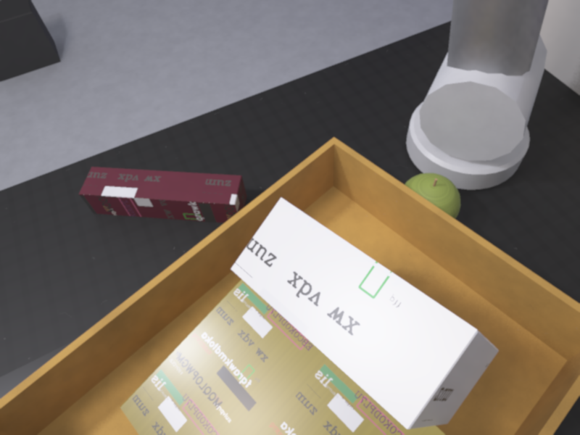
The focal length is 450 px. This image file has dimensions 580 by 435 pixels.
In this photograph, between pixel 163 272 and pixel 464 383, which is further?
pixel 163 272

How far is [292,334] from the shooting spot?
34.3 cm

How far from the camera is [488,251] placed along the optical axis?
1.295 feet

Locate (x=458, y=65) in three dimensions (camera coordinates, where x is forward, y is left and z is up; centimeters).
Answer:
(43.9, -16.3, 14.7)

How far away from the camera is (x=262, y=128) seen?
1.965ft

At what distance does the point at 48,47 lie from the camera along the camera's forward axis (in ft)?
6.755

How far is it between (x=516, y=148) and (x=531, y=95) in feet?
0.272

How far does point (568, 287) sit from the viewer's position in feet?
1.475

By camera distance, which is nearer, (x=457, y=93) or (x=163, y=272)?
(x=163, y=272)

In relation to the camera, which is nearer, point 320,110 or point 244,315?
point 244,315

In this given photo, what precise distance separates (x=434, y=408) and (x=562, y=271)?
288mm

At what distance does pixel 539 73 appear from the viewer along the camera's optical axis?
45.8 centimetres

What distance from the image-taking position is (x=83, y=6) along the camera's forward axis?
7.844 ft

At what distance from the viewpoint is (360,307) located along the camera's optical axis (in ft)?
0.882

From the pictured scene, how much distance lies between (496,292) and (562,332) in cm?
6.0

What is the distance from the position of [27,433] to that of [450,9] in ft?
7.699

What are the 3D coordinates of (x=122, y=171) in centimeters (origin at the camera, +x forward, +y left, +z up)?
(52.0, 19.1, 5.3)

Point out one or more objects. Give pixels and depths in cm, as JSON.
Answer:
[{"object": "box", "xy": [365, 318], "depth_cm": 26.5}]
